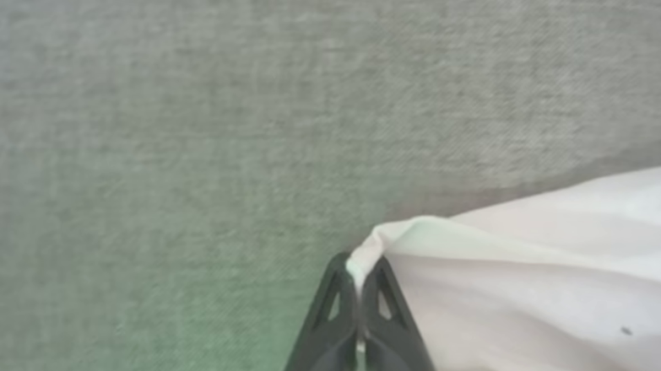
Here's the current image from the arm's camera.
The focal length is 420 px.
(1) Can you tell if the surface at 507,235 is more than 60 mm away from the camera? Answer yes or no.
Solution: yes
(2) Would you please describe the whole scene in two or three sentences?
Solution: A dark gripper at the bottom of the view is at a fold of thin white material, which spreads out towards the right and has a small dark spot on it. Behind it is a plain grey-green surface with a woven-looking texture.
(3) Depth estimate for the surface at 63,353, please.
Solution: 116 mm
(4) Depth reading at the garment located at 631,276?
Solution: 95 mm
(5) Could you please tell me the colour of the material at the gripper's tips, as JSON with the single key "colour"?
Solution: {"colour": "white"}
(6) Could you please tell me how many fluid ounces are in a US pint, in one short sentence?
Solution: There are 16 US fluid ounces in a US pint.
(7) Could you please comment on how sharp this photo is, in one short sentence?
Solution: The photo is rather soft and blurry, with little fine detail.
